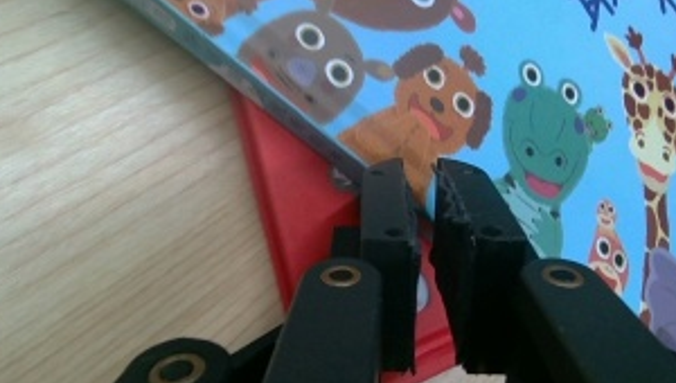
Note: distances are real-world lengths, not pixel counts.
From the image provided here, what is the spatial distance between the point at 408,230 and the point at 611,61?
12.0cm

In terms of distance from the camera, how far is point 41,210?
0.328ft

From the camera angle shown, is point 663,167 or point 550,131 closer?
point 550,131

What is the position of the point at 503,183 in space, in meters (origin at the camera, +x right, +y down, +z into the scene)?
(0.042, -0.002, 0.120)

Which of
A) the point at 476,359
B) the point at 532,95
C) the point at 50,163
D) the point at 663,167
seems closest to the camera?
the point at 476,359

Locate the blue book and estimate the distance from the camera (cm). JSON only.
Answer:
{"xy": [625, 59], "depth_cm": 15.7}

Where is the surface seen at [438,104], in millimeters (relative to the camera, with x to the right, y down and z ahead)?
(23, -20, 112)

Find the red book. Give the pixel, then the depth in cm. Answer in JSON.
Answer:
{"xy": [289, 194], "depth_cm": 10.2}

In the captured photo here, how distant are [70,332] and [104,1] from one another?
0.071 metres

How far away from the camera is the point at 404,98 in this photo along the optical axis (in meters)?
0.106

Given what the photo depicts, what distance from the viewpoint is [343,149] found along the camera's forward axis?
9.8cm

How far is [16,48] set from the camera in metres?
0.104

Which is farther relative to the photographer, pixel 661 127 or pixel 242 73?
pixel 661 127

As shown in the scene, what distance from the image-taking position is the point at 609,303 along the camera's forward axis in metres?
0.064

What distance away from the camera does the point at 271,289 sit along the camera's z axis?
0.112 m

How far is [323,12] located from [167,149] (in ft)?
0.149

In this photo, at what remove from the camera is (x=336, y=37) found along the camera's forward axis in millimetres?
100

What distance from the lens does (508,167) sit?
0.122m
